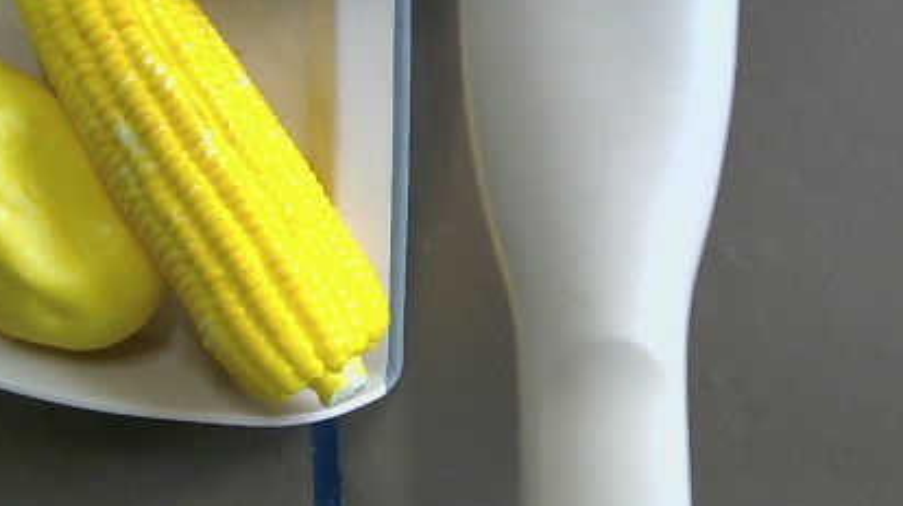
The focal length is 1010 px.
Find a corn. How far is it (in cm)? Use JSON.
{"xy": [199, 166], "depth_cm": 28.0}
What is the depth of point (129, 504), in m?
0.358
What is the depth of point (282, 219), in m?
0.284
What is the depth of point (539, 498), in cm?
12.2
